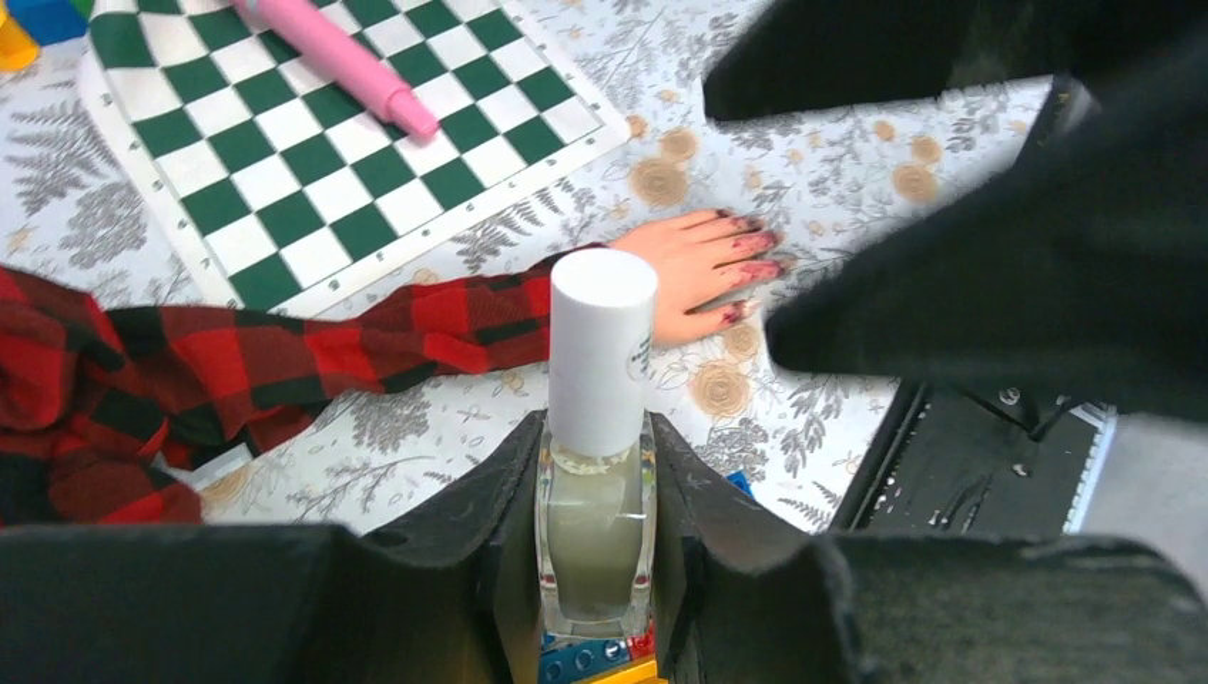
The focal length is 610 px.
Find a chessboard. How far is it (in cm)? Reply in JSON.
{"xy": [285, 171], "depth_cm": 44.6}
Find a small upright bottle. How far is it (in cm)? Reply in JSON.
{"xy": [599, 358], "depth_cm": 8.8}
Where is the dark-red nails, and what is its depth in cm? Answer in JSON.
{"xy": [762, 241], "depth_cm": 45.3}
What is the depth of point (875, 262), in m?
0.070
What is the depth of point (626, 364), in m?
0.090
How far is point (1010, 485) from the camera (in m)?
0.425
